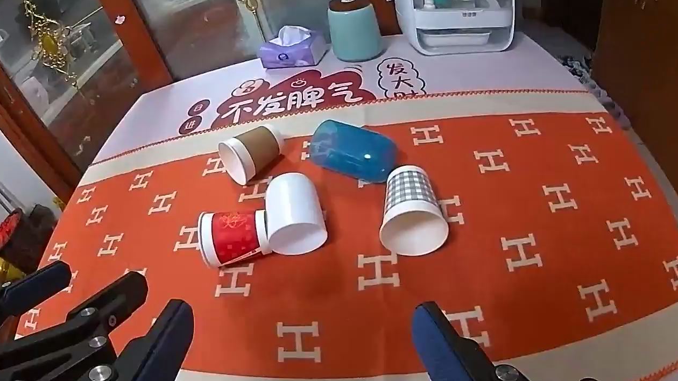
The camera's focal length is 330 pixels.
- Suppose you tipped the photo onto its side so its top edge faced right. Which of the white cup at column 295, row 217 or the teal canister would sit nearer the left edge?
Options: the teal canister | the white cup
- the white cup
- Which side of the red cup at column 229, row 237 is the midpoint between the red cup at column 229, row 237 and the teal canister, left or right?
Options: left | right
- right
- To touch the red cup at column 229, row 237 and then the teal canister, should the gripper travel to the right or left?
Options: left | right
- right
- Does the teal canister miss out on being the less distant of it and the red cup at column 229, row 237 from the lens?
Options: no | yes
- yes
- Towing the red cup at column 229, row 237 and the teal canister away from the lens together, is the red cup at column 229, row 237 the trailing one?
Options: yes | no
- yes
